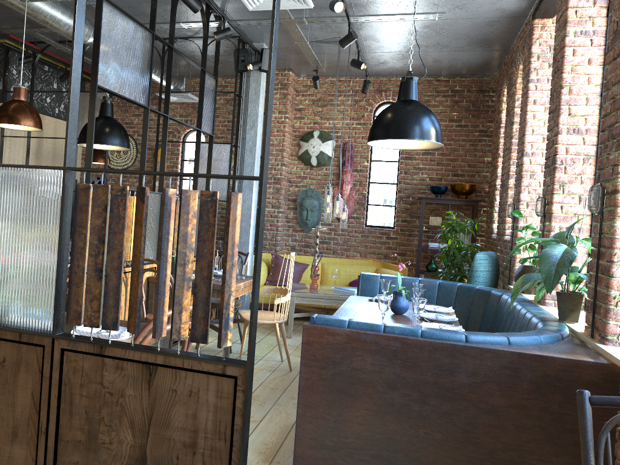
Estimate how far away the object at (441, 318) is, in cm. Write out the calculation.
Opposite edges: (419, 316), (458, 319)
Real size ~ 26.6 cm
Apparent size = sqrt((458 - 419)**2 + (319 - 316)**2) = 39 px
Focal length ~ 530 px
Distance from the camera = focal length * real size / apparent size = 530 * 26.6 / 39 = 361.5 cm
